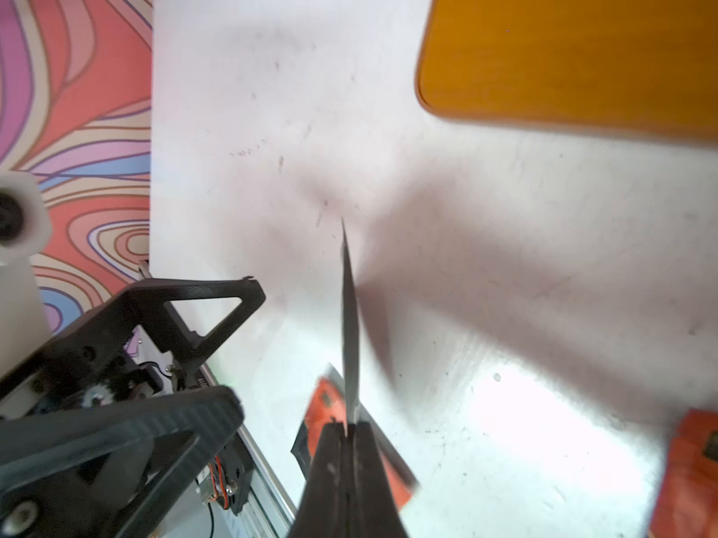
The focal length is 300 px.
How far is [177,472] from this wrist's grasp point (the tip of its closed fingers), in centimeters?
6.8

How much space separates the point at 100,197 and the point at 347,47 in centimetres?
47.6

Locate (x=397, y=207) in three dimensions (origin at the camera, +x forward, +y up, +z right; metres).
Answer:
(0.154, 0.029, 0.019)

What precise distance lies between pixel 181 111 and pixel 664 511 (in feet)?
1.47

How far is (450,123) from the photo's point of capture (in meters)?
0.13

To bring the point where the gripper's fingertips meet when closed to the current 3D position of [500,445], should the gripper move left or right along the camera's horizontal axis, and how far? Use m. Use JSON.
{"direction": "right", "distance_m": 0.061}

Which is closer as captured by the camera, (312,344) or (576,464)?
(576,464)

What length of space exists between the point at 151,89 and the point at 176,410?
50.9cm

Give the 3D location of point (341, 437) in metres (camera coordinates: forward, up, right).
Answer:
(0.085, -0.044, -0.005)

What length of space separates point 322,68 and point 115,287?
0.53m

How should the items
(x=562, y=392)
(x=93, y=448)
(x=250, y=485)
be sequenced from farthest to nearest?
1. (x=250, y=485)
2. (x=562, y=392)
3. (x=93, y=448)

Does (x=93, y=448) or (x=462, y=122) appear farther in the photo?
(x=462, y=122)

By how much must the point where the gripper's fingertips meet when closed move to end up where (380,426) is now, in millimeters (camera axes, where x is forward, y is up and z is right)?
(78, -34, 14)

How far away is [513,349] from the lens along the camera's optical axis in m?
0.12

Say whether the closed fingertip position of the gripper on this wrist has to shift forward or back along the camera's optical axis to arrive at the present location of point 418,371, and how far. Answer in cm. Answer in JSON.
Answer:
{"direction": "forward", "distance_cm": 5.8}

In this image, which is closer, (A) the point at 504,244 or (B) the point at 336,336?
(A) the point at 504,244

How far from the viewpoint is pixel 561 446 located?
0.374ft

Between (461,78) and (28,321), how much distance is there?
0.698 ft

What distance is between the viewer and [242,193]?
0.26 meters

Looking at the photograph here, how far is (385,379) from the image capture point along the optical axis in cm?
16.8

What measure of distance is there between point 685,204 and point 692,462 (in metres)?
0.07

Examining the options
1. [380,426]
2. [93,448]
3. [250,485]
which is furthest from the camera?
[250,485]

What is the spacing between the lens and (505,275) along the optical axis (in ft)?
0.40

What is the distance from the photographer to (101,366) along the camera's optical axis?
0.505 feet

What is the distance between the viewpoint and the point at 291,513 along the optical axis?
0.25 meters

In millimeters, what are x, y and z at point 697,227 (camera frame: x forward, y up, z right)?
(87, 11, 95)

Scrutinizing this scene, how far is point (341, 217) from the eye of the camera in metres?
0.18
